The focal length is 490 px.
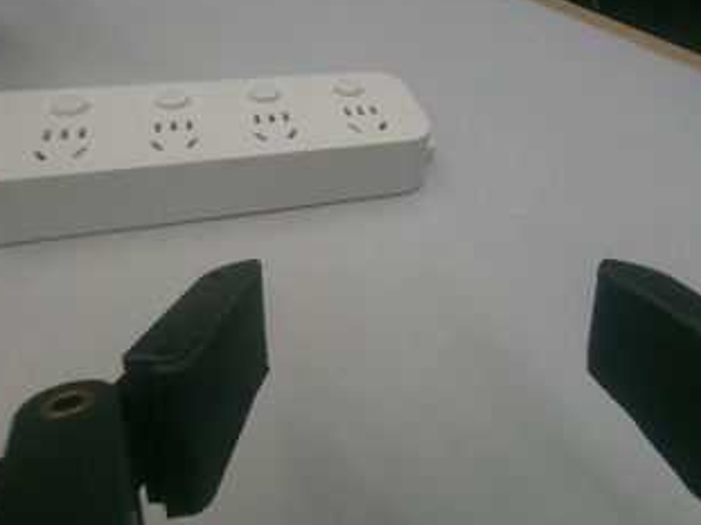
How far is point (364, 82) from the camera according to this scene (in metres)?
0.255

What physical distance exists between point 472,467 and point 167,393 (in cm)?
11.6

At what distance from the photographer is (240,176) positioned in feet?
0.684

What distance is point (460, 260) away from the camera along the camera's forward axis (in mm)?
214

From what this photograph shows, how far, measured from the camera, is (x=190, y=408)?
67 millimetres

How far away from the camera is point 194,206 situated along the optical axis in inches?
8.35

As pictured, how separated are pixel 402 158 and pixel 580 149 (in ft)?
0.426

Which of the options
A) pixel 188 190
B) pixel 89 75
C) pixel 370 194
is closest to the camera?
pixel 188 190

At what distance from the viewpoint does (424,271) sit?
0.208 metres

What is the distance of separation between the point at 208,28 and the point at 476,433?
336 mm

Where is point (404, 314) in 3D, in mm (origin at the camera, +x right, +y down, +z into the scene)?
(21, 20, 192)

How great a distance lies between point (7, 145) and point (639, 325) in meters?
0.225

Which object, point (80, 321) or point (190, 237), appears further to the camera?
point (190, 237)

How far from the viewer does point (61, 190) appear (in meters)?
0.191

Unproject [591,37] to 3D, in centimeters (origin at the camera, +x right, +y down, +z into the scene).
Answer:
(21.0, -19.7, 41.3)

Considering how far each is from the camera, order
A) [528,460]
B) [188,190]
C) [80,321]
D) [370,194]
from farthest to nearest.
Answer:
[370,194] → [188,190] → [80,321] → [528,460]

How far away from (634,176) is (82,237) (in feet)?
0.924

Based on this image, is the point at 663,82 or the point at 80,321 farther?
the point at 663,82

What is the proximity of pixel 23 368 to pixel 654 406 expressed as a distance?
18.1 centimetres

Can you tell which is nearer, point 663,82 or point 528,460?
point 528,460

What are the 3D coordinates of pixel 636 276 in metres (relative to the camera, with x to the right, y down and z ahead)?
(0.051, 0.002, 0.085)

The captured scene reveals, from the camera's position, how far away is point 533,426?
16.2 cm

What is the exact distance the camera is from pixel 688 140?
303 millimetres
